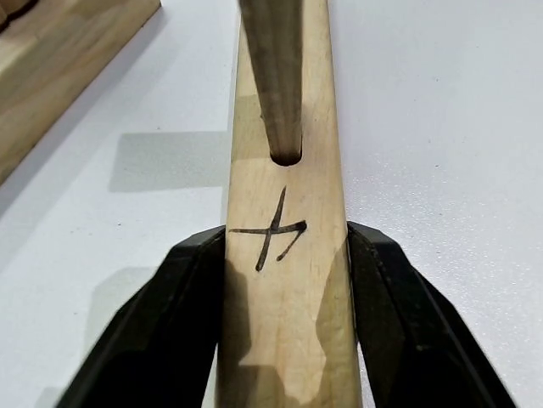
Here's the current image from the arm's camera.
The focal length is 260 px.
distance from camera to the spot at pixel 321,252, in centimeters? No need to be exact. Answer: 8 centimeters
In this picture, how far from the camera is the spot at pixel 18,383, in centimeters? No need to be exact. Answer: 8 centimeters
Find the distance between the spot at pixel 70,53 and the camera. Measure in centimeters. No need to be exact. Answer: 11 centimeters
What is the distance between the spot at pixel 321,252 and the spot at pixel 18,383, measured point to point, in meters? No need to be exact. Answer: 0.11 meters
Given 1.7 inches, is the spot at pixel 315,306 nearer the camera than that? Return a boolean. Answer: False
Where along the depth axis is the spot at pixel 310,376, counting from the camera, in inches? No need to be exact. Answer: 3 inches
